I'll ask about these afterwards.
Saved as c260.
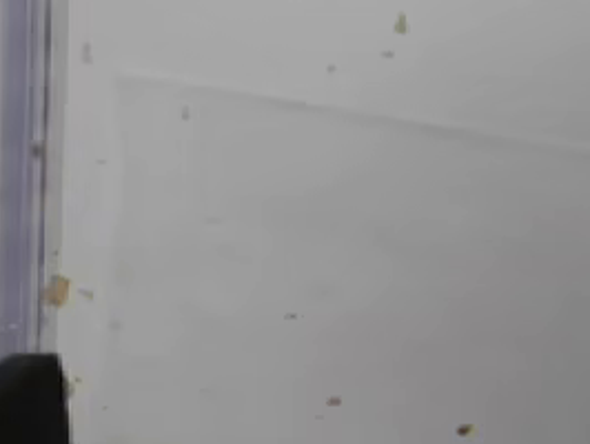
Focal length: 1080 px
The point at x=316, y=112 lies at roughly 23 centimetres from the camera.
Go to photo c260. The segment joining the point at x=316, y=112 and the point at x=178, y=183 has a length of 3 centimetres.
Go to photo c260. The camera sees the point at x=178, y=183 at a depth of 24 centimetres.
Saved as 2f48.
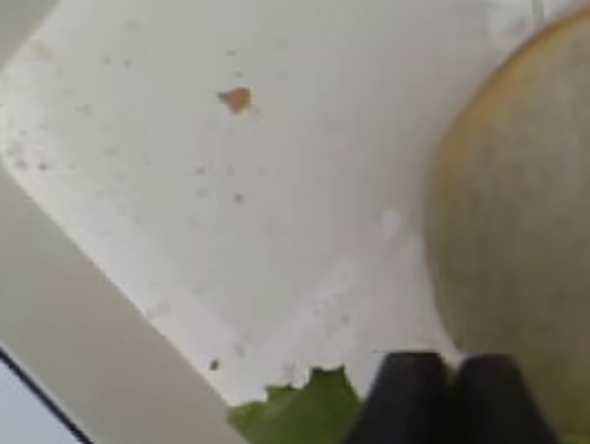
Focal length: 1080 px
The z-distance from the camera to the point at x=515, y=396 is 11 centimetres.
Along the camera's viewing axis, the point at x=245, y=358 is 23 centimetres out.
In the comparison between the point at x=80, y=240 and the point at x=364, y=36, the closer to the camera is the point at x=364, y=36.
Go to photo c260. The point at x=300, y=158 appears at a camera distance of 23 centimetres.
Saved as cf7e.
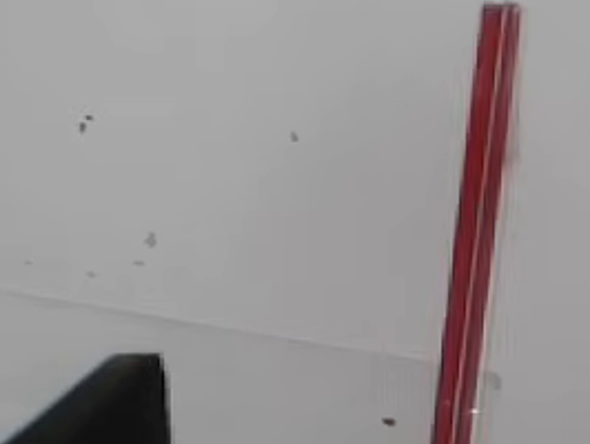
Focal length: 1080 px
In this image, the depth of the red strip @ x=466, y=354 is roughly 29 centimetres.
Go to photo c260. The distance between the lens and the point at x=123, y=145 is 24 centimetres.
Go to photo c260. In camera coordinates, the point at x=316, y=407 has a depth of 24 centimetres.
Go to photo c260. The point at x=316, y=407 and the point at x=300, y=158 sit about 5 centimetres from each other.
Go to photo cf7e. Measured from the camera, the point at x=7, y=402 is 30 centimetres away.
